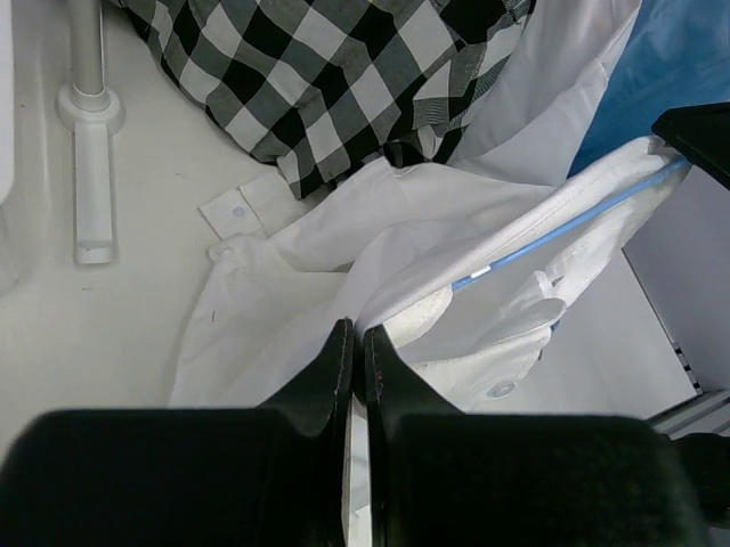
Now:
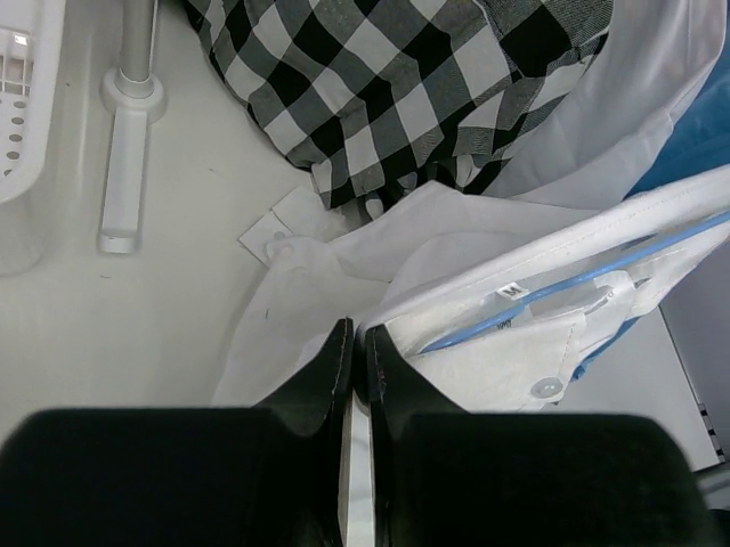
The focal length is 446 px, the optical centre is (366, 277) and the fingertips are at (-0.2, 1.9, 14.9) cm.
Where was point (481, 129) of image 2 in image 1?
[436, 99]
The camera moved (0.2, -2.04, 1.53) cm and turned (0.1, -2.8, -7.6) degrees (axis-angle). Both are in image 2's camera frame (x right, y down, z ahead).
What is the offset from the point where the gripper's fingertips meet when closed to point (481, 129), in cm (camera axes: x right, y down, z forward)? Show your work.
Match in image 1: (436, 99)
Lens distortion: small
Corrected for the turn = (436, 99) rotated by (-0.1, 2.8, 7.6) degrees = (482, 110)
Disparity in y = 110 - 129 = -19 px
Pixels from centre = 110 - 277 = -167 px
Depth = (focal length * move down - pixels from centre * move ahead) / disparity = (446 * (-2.04) - (-167) * 1.53) / (-19) = (-909.84 - (-255.51)) / (-19) = -654.33 / (-19) = 34.4 cm
Right of the camera = (x - centre x) * depth / focal length = (481 - 366) * 34.4 / 446 = 8.9 cm
Down from the camera = (y - centre y) * depth / focal length = (129 - 277) * 34.4 / 446 = -11.4 cm
Offset = (right, down, depth) - fingertips = (8.9, -11.4, 34.4) - (-0.2, 1.9, 14.9) = (9.1, -13.3, 19.5) cm
Is that point where the fingertips would close? no
